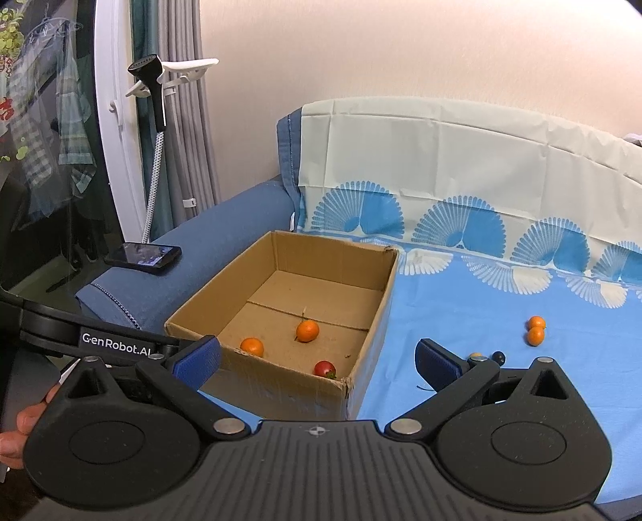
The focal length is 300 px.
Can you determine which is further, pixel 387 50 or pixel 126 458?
pixel 387 50

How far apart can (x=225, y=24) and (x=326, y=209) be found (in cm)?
87.6

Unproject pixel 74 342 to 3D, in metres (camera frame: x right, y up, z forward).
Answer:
(-0.114, -0.034, 0.103)

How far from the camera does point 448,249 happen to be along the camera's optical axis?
2.543 feet

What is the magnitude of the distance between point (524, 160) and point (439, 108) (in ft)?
0.877

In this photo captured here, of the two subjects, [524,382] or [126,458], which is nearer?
[126,458]

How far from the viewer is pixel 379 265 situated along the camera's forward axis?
591 mm

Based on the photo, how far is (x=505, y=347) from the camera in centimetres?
47.7

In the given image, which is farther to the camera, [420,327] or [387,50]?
[387,50]

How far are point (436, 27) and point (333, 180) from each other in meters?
0.614

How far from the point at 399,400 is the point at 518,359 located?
24.9 centimetres

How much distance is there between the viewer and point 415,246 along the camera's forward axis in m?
0.803

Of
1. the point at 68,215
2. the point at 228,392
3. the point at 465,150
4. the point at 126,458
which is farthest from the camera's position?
the point at 68,215

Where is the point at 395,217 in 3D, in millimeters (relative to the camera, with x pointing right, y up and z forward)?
(211, 141, 798)

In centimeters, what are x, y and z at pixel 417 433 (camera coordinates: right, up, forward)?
(2.1, -3.5, 5.5)

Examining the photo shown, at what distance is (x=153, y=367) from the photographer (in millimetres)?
79

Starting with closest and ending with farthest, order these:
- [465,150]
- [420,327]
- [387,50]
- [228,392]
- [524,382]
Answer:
1. [524,382]
2. [228,392]
3. [420,327]
4. [465,150]
5. [387,50]

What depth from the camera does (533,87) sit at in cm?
61.2

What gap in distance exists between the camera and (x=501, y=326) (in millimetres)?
526

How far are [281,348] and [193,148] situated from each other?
2.972ft

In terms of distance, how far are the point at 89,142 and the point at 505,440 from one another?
1.647m

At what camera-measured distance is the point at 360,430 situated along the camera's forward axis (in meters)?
0.056

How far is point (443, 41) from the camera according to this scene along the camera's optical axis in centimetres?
65.9
